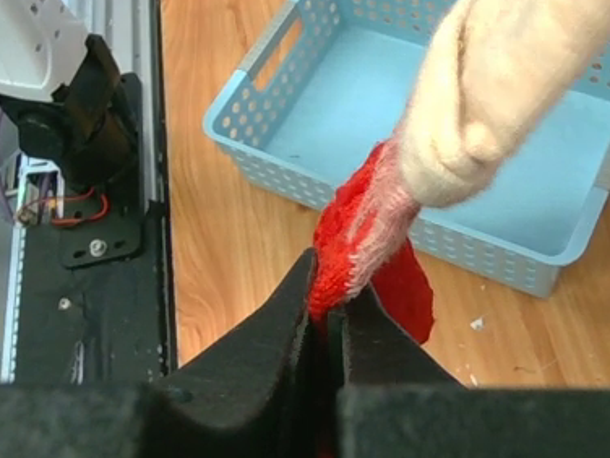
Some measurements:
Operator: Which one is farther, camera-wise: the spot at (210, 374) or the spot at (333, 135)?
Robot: the spot at (333, 135)
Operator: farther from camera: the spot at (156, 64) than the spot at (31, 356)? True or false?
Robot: true
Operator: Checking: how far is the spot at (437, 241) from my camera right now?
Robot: approx. 498 mm
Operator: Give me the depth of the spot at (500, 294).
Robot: approx. 512 mm
